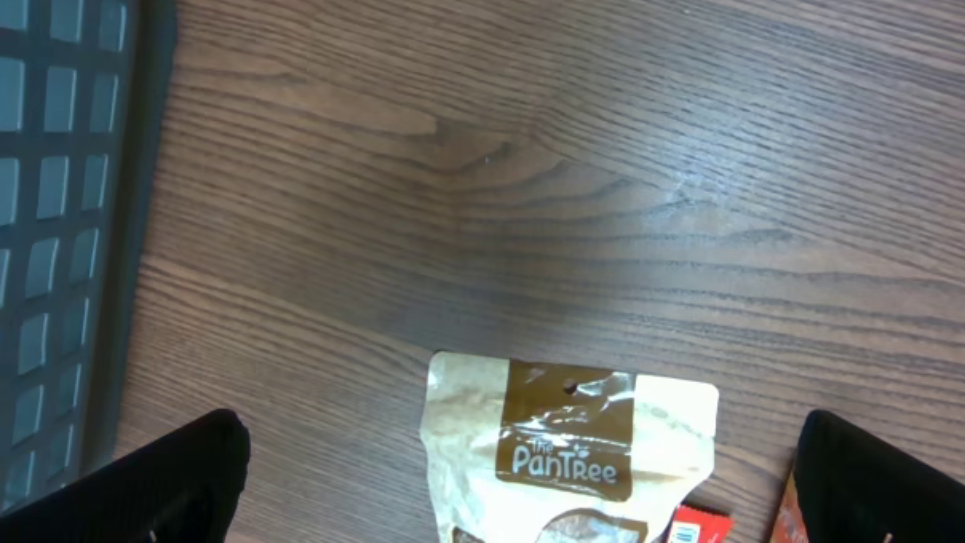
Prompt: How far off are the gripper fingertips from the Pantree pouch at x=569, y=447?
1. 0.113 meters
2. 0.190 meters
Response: 2.

